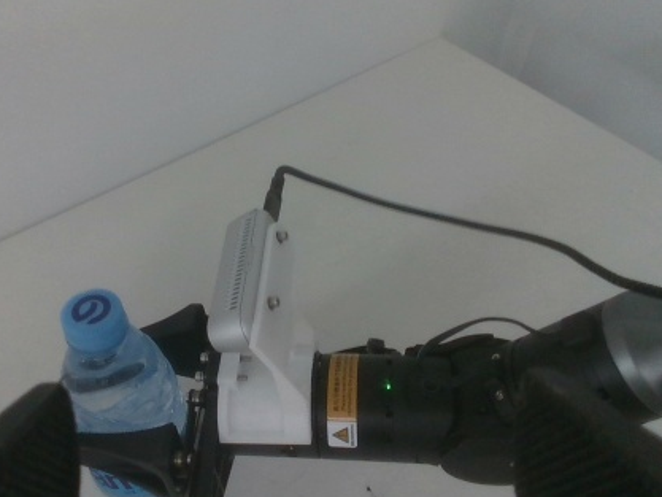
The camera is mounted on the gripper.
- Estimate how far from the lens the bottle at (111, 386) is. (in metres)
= 0.342
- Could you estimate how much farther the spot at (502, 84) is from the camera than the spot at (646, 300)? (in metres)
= 0.516
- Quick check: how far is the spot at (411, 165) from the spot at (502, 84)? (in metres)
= 0.186
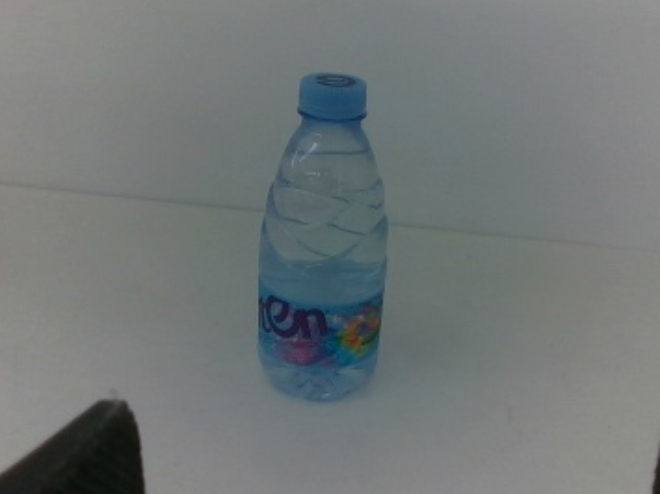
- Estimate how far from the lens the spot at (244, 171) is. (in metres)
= 0.669
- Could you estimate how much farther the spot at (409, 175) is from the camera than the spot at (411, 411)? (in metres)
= 0.204
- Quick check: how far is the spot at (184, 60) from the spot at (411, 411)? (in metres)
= 0.330
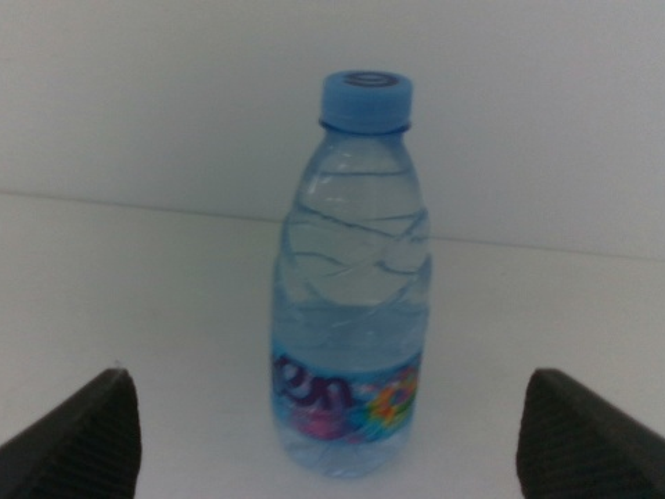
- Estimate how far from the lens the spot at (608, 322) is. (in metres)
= 0.412
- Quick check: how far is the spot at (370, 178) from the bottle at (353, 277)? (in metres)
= 0.037
